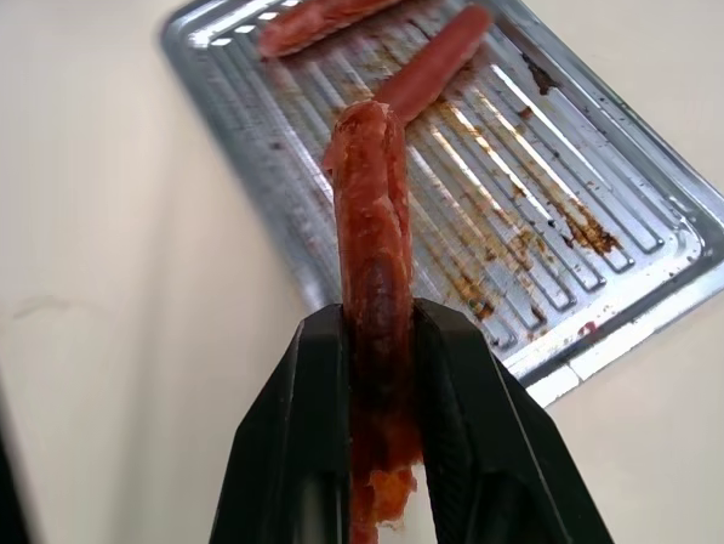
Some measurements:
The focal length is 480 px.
* **distance from camera to the sausage @ (372, 239) (millimetres):** 88
* **3D dist the spot at pixel (148, 503) to the sausage @ (372, 239) (millimetres):** 154
* **depth to the spot at pixel (391, 224) (millimetres):** 90
* **the spot at pixel (638, 424) / the spot at pixel (127, 299) distance (millimetres):** 207
